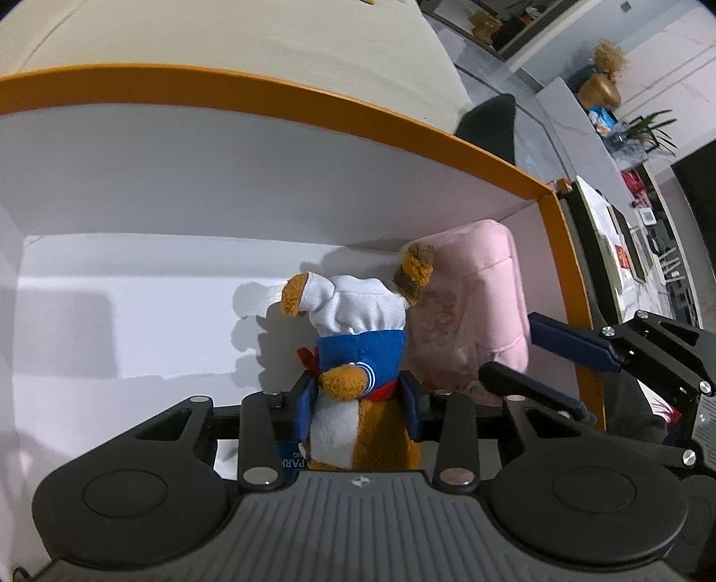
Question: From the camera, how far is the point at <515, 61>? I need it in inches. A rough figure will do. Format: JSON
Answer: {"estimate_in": 75}

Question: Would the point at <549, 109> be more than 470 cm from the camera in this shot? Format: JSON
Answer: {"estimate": false}

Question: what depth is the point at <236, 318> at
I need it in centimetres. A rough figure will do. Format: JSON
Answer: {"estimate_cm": 17}

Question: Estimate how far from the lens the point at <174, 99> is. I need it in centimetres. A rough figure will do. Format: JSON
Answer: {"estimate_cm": 8}

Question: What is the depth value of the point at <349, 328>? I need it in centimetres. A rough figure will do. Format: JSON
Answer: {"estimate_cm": 14}

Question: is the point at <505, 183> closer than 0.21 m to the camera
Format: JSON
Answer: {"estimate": true}

